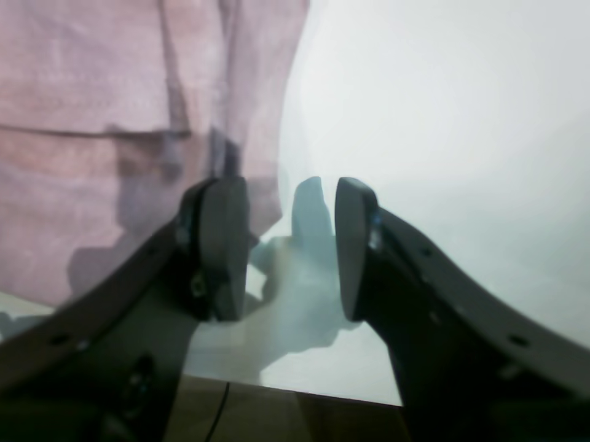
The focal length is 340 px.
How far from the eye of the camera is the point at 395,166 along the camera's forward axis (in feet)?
0.447

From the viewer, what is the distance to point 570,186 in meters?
0.158

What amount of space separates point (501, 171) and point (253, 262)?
0.117 metres

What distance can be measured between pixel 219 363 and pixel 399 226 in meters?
0.121

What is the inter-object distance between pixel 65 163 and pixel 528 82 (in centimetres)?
17.5

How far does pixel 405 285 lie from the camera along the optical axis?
0.072 m

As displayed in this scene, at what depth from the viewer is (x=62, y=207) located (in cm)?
12.0

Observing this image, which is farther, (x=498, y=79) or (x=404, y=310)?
(x=498, y=79)

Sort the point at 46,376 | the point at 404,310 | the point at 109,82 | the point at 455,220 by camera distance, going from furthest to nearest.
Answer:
the point at 455,220, the point at 109,82, the point at 404,310, the point at 46,376

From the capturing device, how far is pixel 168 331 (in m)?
0.080

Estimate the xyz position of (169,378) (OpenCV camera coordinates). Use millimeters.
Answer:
(-30, 37, 81)

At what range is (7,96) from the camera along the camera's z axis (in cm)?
10.4

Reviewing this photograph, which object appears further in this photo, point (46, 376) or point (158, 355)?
point (158, 355)

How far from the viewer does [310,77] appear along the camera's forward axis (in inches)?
4.58

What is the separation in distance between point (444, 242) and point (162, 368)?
13.1 centimetres

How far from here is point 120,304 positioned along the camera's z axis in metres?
0.065

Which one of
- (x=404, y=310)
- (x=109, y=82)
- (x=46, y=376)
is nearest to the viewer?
(x=46, y=376)

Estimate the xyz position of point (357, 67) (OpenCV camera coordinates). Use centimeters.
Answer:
(2.2, -5.4, 11.8)

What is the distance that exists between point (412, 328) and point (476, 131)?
0.102 m

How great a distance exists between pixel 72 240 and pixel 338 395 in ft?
0.503

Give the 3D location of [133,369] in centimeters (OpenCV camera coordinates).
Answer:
(-3.1, 2.9, 6.6)

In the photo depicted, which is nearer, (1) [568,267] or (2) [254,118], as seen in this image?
(2) [254,118]

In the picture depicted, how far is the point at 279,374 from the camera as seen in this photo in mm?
174
